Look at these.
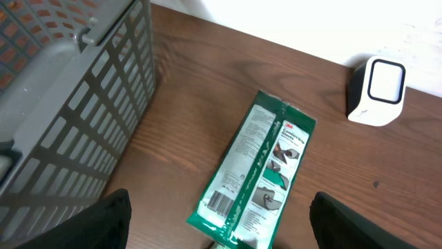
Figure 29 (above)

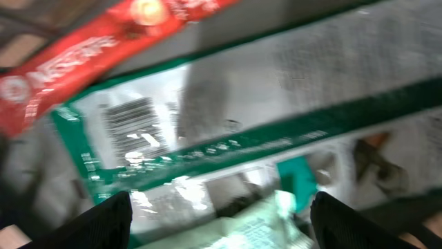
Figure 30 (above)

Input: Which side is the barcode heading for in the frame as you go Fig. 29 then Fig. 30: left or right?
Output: left
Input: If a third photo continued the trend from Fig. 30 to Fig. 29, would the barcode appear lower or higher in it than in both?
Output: lower
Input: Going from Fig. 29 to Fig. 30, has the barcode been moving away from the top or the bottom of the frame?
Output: the bottom
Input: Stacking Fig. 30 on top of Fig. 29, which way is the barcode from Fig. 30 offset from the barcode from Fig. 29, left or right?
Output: left
